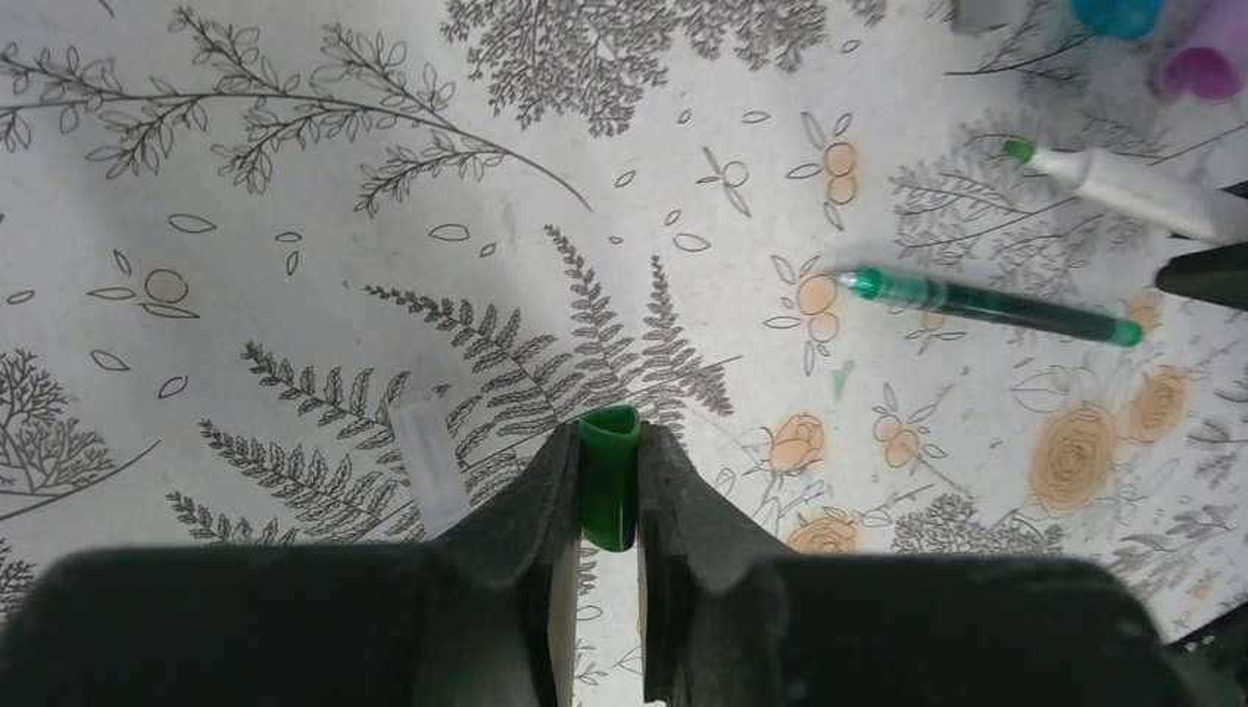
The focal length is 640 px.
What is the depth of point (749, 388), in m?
0.178
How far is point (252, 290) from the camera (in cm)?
13.5
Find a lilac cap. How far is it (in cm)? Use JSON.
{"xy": [1203, 72], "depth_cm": 19.1}
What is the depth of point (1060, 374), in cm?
21.3
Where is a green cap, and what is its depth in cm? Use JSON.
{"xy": [608, 427], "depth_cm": 13.2}
